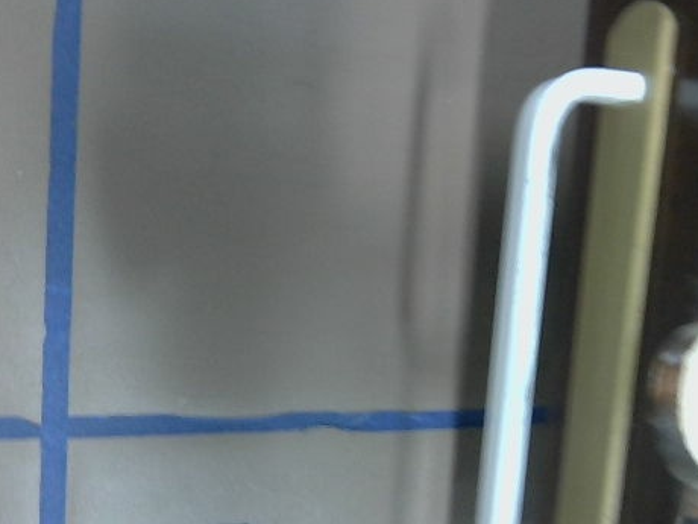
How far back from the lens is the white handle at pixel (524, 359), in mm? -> 199 millimeters
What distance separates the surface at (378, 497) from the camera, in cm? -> 34.7 centimeters
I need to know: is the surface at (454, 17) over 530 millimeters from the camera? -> No
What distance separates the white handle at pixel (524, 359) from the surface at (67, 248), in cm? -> 19.7 centimeters
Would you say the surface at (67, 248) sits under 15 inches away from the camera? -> Yes
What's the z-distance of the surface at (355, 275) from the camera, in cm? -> 33.2 centimeters
